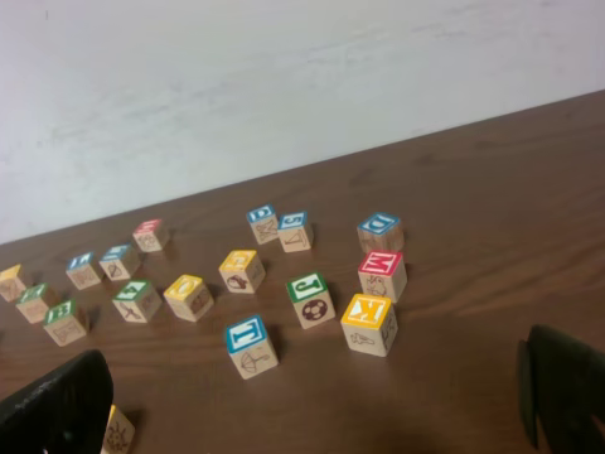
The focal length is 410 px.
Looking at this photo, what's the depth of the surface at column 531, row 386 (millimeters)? 91
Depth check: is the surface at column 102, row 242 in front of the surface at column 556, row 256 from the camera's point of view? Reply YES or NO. NO
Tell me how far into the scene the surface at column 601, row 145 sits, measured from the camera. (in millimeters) 445
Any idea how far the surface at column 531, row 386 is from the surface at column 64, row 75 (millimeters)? 654
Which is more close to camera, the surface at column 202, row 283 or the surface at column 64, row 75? surface at column 202, row 283
